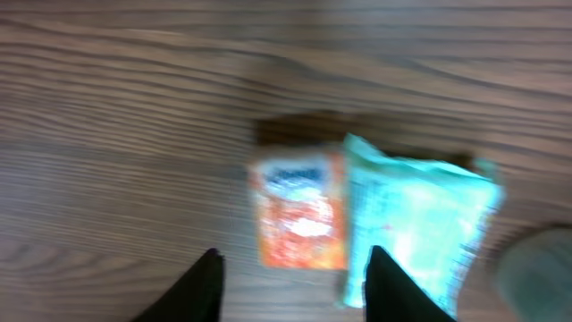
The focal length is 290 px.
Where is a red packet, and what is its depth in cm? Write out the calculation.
Position in the image: (297, 173)
Endpoints: (255, 209), (344, 207)
Size in the image = sqrt((344 - 255)^2 + (209 - 207)^2) = 89 px
Actual size ≈ 4.9 cm
Distance = focal length * actual size / size in the image = 290 * 4.9 / 89 = 16.0 cm
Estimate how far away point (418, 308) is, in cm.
5.5
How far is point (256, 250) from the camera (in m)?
0.21
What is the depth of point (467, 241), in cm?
15.7
